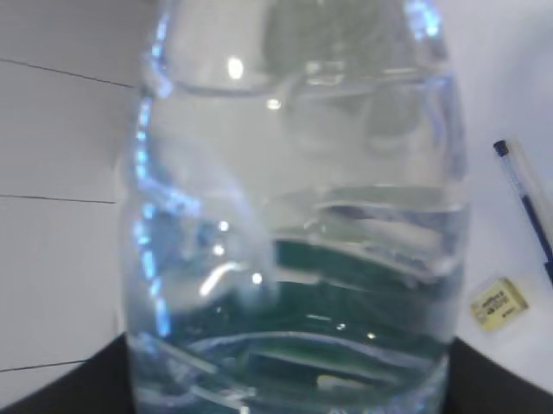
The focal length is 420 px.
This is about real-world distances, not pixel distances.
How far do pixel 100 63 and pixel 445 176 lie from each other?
1.242m

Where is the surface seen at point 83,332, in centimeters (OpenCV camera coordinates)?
(-45.5, 33.0, 100.7)

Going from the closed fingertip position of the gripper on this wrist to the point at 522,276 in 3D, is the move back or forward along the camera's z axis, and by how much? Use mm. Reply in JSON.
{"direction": "forward", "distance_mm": 153}

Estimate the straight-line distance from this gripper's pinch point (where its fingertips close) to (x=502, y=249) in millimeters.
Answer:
222

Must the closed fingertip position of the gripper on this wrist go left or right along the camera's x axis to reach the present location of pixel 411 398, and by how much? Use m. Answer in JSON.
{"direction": "right", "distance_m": 0.023}

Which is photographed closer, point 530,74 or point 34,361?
point 530,74

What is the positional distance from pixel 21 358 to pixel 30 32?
871 millimetres

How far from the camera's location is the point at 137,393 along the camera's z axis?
0.069m

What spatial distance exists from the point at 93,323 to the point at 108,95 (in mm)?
662

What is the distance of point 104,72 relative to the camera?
51.23 inches

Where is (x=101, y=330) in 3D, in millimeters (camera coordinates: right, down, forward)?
(-422, 334, 1031)

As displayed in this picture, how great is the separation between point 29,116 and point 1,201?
0.249 m

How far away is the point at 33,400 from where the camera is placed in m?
0.064

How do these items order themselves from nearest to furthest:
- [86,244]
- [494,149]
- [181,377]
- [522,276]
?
[181,377], [522,276], [494,149], [86,244]

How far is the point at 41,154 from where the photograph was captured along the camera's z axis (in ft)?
3.631

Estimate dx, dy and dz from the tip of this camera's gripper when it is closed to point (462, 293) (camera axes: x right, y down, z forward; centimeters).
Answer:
(13.0, 4.1, 18.5)

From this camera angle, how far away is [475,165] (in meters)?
0.306

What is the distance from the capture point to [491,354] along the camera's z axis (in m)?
0.285

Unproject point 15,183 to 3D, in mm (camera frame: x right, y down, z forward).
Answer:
(-637, -22, 1046)

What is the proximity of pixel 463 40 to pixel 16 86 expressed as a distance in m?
1.167

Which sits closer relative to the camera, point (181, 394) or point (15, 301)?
point (181, 394)

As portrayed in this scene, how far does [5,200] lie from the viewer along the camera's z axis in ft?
3.334

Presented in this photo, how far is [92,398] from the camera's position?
65 millimetres

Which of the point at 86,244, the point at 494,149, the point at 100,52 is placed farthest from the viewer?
the point at 100,52

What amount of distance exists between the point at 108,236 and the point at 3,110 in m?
0.412

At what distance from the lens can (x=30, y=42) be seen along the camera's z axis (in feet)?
3.931

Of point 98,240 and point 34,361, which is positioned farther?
point 98,240
